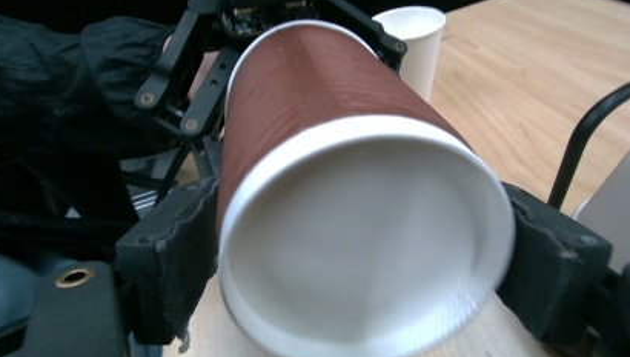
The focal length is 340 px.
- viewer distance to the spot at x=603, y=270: 63 millimetres
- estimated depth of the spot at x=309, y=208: 71 millimetres
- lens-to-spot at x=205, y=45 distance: 161 millimetres
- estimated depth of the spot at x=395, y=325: 89 millimetres
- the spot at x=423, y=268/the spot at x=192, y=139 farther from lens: the spot at x=192, y=139
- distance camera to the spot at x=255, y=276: 76 millimetres
